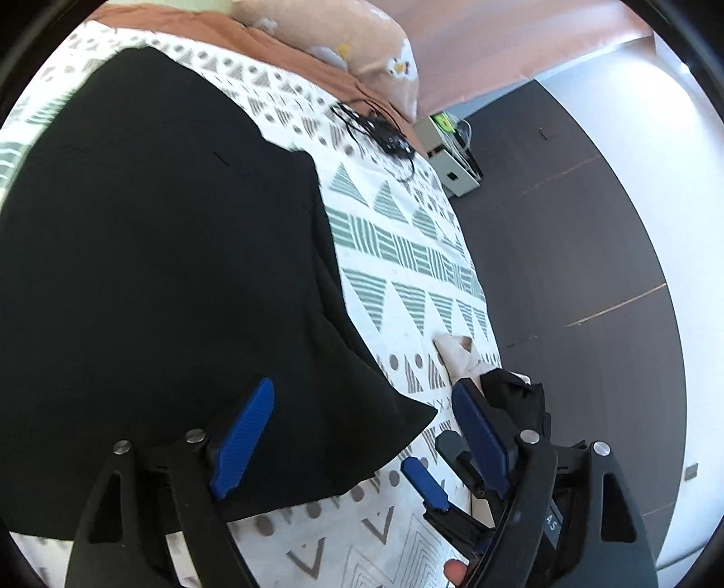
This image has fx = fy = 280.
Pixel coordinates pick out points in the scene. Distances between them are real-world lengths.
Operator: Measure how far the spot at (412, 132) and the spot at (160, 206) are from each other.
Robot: 741 mm
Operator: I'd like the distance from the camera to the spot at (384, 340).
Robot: 305 mm
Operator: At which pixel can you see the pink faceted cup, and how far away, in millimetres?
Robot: not in frame
